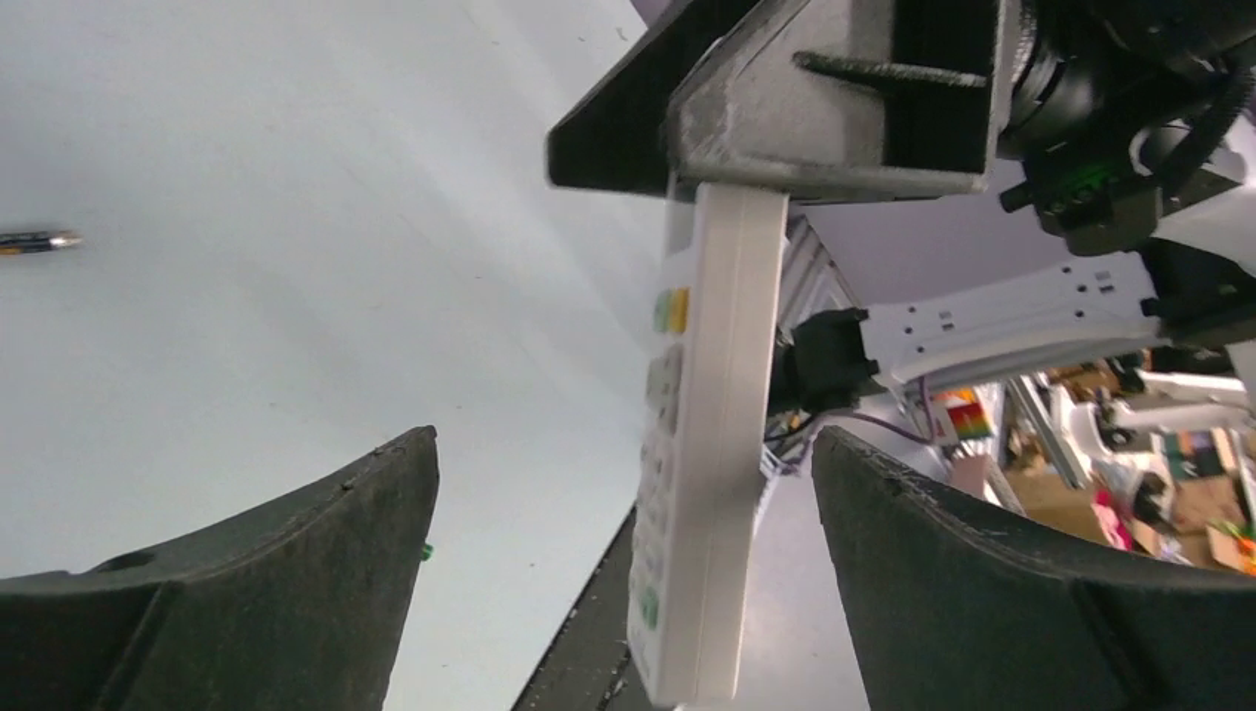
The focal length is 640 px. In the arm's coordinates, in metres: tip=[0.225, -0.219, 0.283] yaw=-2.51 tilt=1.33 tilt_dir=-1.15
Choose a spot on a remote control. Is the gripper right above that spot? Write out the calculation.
Remote control: at (699, 489)
Where the gripper would land: (626, 437)
Gap right in the image ≈ 0.009 m
Gap up in the image ≈ -0.013 m
Image right, in the arm's axes = (cos(yaw), sin(yaw)) = (cos(-2.51), sin(-2.51)) = (-0.807, -0.590)
Image up, in the arm's axes = (-sin(yaw), cos(yaw)) = (0.590, -0.807)
Move = gap right × image right + gap up × image up = 0.009 × (-0.807, -0.590) + (-0.013) × (0.590, -0.807) = (-0.015, 0.005) m
Target = tip + move = (0.225, -0.219) + (-0.015, 0.005) = (0.210, -0.214) m
Distance to move = √((-0.015)² + 0.005²) = 0.016 m
Lined up (within 0.02 m)? 0.016 < 0.02, so yes
